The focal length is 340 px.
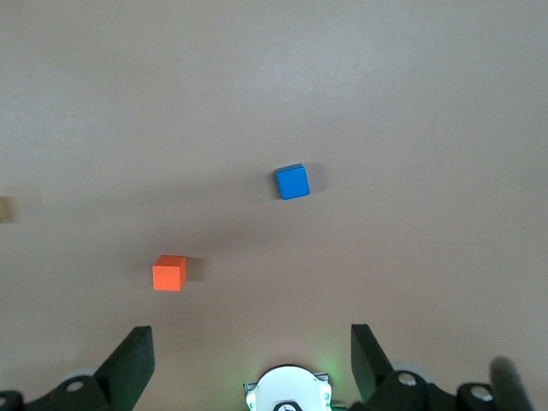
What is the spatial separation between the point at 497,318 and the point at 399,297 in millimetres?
220

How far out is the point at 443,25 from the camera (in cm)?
55.9

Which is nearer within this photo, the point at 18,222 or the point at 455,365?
the point at 18,222

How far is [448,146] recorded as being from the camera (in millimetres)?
611

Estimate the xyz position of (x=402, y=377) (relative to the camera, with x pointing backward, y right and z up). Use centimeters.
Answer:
(-10.4, 4.0, -5.4)

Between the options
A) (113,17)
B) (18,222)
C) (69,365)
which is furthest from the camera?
(69,365)

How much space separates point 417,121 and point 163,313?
0.62 meters

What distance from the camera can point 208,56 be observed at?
22.37 inches

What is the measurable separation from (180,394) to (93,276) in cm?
32.7

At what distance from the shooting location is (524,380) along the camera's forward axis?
0.74 metres

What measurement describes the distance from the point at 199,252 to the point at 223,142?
219mm

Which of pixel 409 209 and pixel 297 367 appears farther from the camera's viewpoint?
pixel 297 367

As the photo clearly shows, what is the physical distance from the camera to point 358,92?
586 mm

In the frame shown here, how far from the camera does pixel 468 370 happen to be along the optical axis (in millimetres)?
736

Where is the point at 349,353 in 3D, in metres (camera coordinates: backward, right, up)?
(-0.722, 0.163, -0.321)

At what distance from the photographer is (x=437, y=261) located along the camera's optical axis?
2.193 ft

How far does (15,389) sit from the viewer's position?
0.73m

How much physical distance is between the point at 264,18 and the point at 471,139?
423 millimetres

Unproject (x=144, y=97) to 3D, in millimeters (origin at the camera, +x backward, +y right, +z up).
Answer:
(-584, -224, 188)

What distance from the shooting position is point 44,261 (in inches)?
25.95

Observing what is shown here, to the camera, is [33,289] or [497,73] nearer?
[497,73]

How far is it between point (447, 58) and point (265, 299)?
0.55 metres

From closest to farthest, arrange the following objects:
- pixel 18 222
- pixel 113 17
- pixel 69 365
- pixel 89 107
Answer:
1. pixel 113 17
2. pixel 89 107
3. pixel 18 222
4. pixel 69 365
